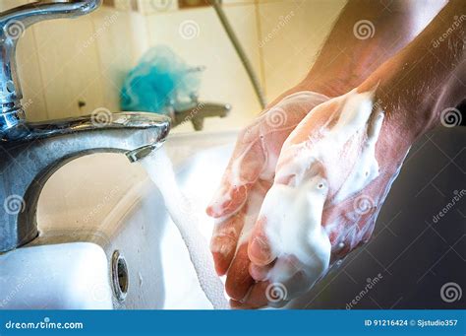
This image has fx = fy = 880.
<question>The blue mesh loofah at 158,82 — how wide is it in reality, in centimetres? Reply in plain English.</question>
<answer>The blue mesh loofah at 158,82 is approximately 12.0 cm in width.</answer>
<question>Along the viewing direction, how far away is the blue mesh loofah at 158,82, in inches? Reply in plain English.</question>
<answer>From the lens, the blue mesh loofah at 158,82 is about 50.6 in away.</answer>
